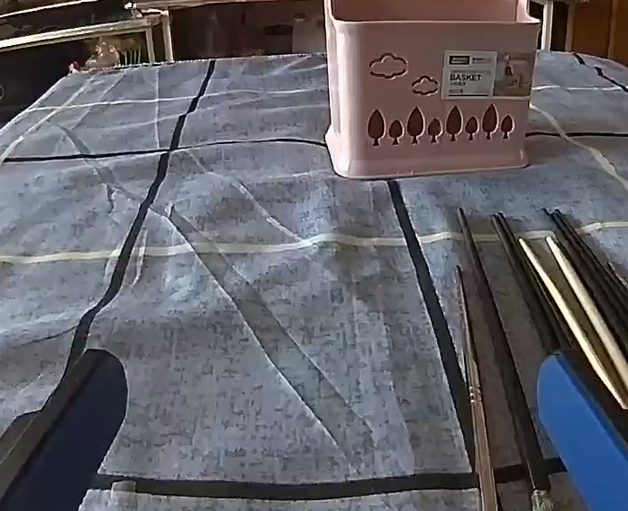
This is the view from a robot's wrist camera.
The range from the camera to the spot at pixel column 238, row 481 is 0.18 meters.
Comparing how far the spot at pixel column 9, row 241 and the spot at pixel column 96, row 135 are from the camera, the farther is the spot at pixel column 96, row 135.
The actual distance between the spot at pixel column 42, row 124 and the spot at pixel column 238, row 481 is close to 0.46 meters.
